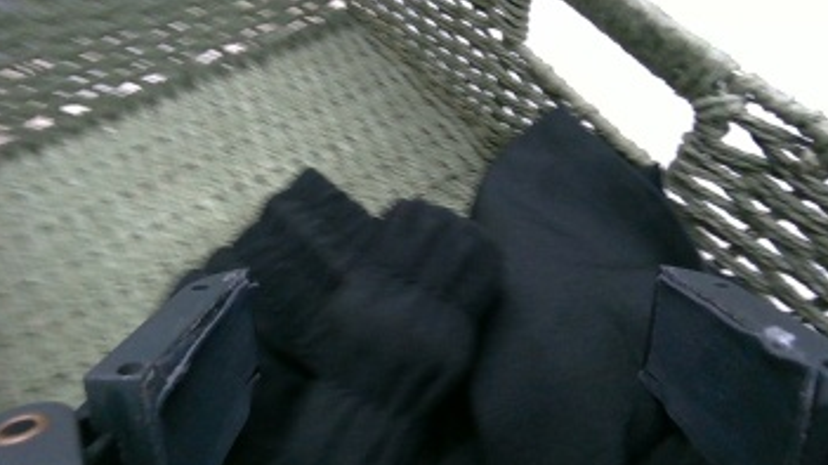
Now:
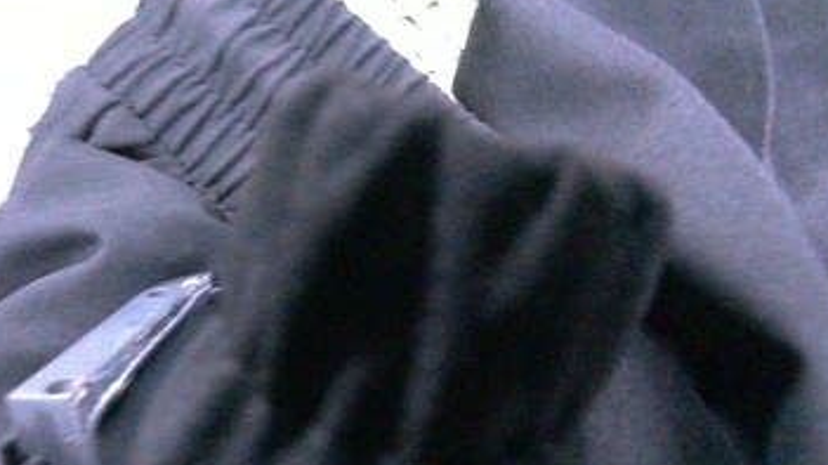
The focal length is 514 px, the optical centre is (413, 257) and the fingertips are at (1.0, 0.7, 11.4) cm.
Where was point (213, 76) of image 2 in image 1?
[279, 231]
